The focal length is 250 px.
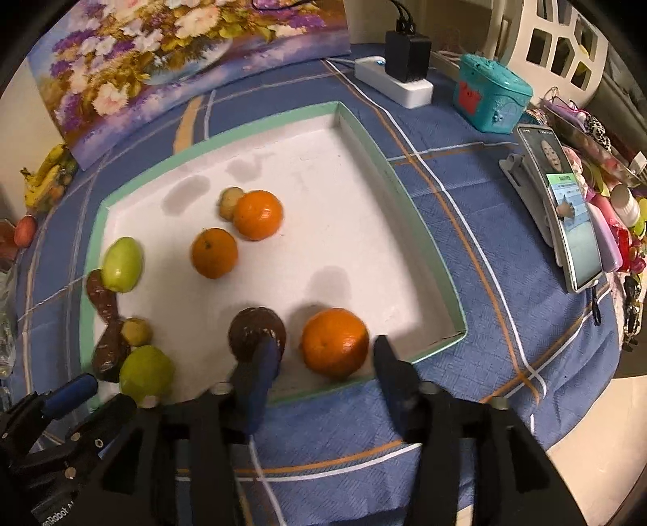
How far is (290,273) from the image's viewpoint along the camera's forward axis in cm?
16.7

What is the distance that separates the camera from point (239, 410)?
0.067 meters

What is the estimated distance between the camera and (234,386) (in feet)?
0.248

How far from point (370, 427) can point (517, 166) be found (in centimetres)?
27.1

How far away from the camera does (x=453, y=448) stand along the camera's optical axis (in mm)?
45

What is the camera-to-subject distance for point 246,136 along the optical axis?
203mm

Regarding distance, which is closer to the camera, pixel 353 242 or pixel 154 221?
pixel 353 242

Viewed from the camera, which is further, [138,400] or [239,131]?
[239,131]

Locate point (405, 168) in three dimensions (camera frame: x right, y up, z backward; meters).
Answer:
(0.073, 0.096, -0.194)

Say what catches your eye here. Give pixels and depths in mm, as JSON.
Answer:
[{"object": "stand", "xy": [527, 191], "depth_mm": 172}, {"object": "power strip", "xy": [394, 83], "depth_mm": 217}, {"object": "brown fruit", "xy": [255, 330], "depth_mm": 124}, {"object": "teal box", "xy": [491, 99], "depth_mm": 167}]

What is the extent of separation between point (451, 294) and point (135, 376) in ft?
0.661

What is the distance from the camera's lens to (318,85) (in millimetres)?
261

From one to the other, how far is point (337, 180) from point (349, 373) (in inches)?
5.83

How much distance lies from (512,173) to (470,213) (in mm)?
92

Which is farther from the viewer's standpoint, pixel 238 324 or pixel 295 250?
pixel 295 250

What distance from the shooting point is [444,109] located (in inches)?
8.89

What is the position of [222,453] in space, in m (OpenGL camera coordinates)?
(-0.026, -0.045, -0.047)

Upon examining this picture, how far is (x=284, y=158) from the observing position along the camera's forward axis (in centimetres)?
20.8
